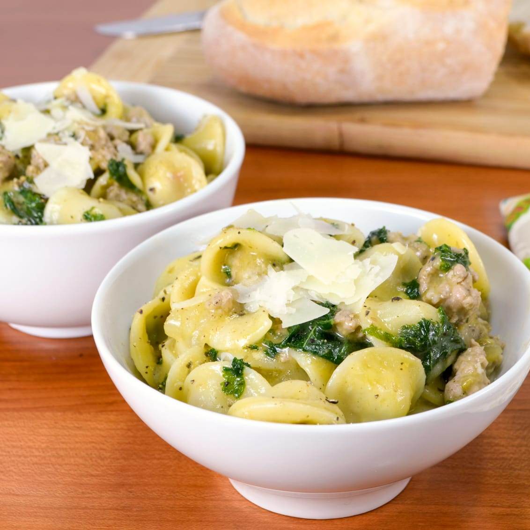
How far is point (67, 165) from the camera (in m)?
0.640
